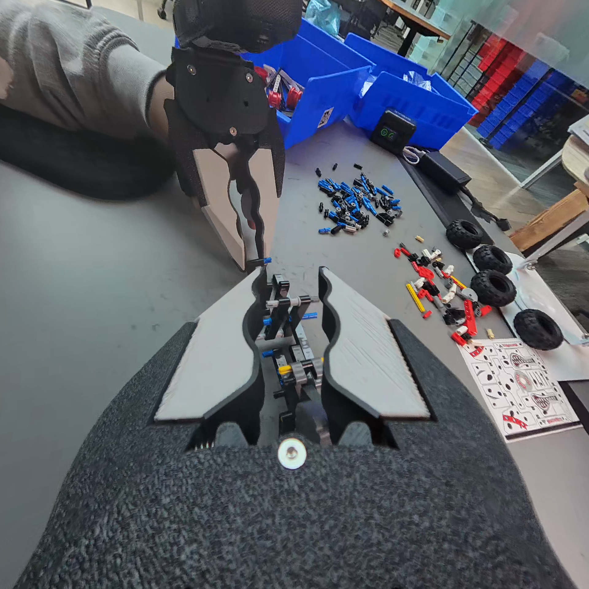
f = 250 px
the surface at [198, 15] distance from viewpoint (centimetres) = 14
nearer the camera, the surface at [232, 186] or the surface at [162, 86] = surface at [162, 86]
range to the surface at [1, 439] (centimetres) = 14
nearest to cam (the surface at [182, 88]|the surface at [467, 585]) = surface at [467, 585]
